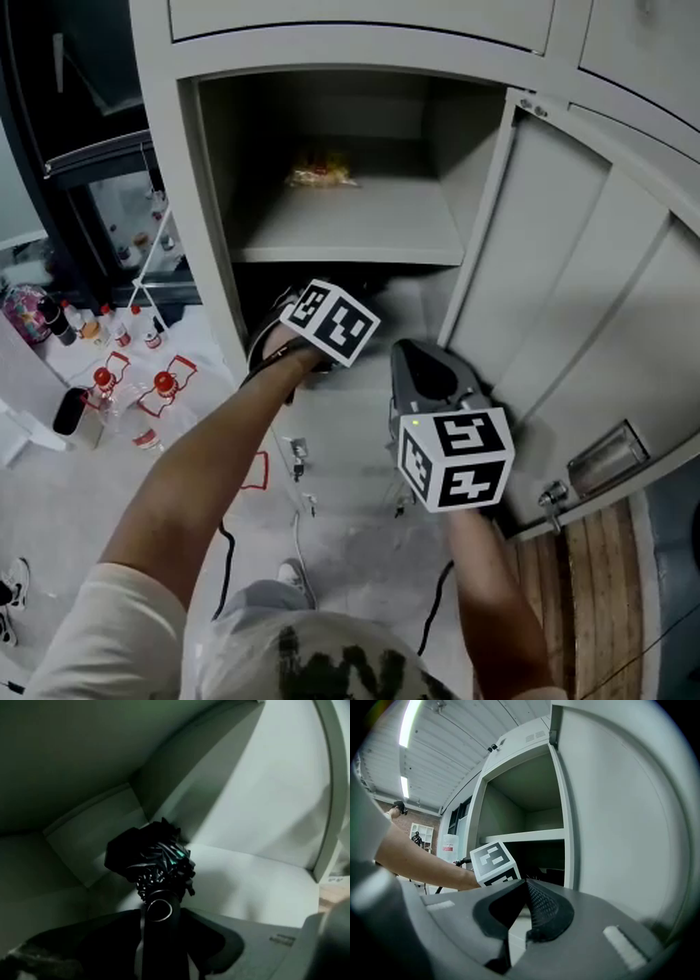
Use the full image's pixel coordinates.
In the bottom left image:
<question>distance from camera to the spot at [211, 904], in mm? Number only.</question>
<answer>110</answer>
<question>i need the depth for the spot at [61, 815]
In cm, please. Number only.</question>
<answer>17.8</answer>
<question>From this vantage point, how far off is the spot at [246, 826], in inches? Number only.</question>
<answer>6.0</answer>
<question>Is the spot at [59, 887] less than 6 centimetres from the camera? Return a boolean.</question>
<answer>false</answer>
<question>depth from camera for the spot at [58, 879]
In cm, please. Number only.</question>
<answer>13.0</answer>
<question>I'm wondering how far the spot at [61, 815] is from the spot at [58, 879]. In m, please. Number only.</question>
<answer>0.158</answer>
